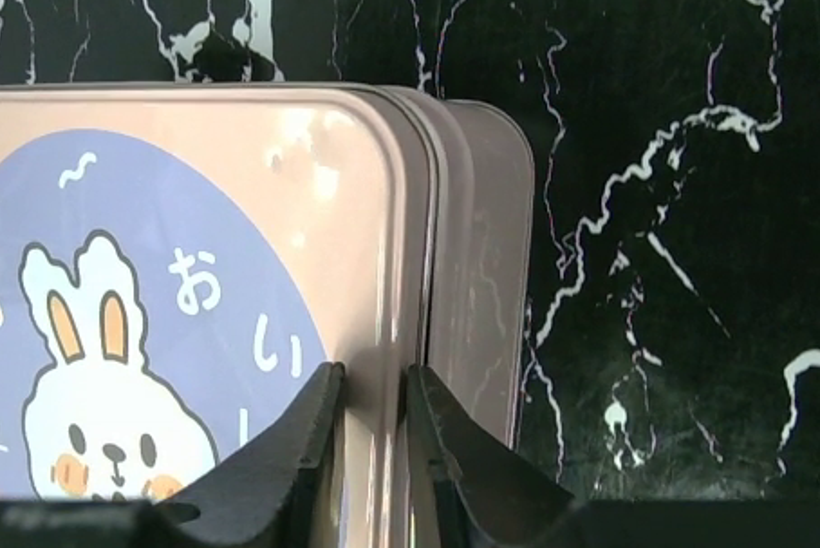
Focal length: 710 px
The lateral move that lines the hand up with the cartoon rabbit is 7.6 cm to the left.
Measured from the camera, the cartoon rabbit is 20.1 cm away.
